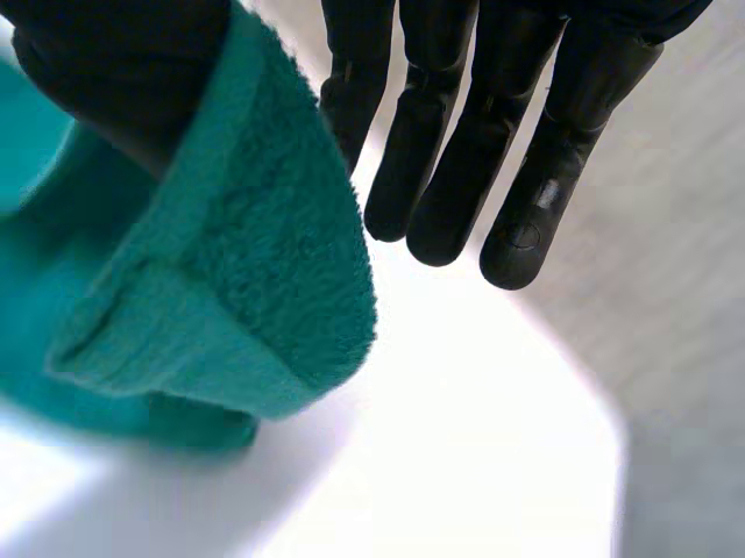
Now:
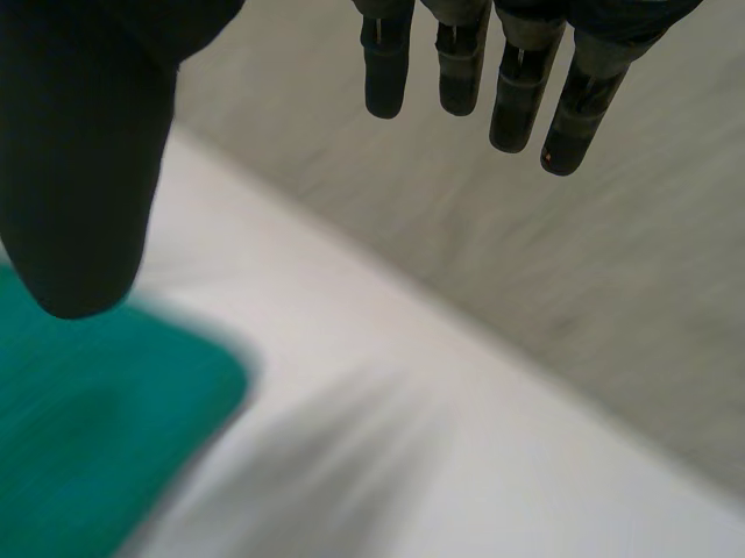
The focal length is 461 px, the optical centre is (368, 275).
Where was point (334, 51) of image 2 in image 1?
out of view
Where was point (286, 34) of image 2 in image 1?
out of view
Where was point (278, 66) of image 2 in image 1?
out of view
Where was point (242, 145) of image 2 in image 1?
out of view
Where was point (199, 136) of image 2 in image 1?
out of view
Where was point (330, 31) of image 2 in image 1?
out of view
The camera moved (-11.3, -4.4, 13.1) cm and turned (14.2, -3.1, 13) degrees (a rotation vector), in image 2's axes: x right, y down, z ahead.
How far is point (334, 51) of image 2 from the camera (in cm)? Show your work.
Match in image 1: out of view, so can't triangulate
Depth: about 66.0 cm
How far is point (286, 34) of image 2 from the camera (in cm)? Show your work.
Match in image 1: out of view, so can't triangulate
Depth: about 69.4 cm
